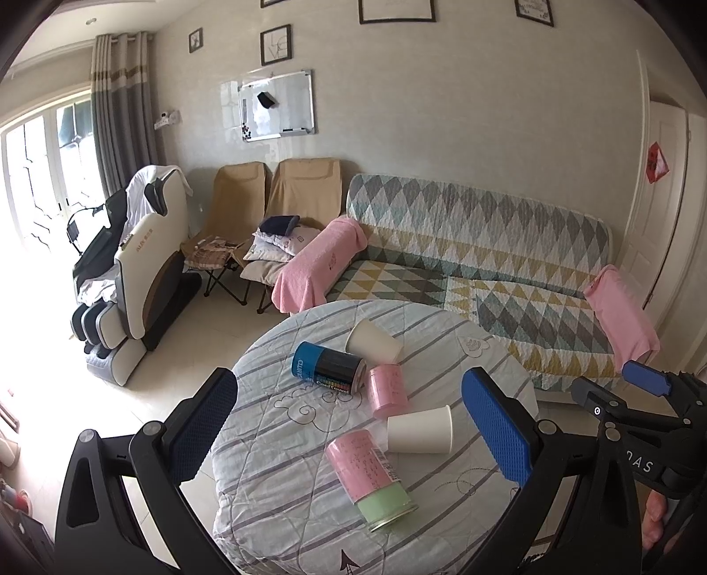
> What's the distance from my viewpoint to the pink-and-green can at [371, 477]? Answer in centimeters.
The camera is 25.8 cm from the pink-and-green can at [371, 477].
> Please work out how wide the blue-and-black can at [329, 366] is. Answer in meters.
0.061 m or so.
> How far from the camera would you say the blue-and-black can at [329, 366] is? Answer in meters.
I'd say 0.412 m.
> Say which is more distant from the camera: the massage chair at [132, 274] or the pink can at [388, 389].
The massage chair is more distant.
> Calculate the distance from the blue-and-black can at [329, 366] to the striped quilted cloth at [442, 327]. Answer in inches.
It comes to 10.4 in.
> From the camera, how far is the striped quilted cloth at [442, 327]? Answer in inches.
It's 21.4 in away.
